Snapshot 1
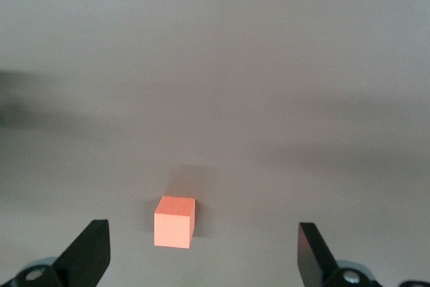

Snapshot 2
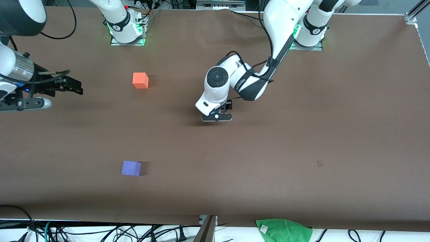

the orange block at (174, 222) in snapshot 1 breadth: 7 centimeters
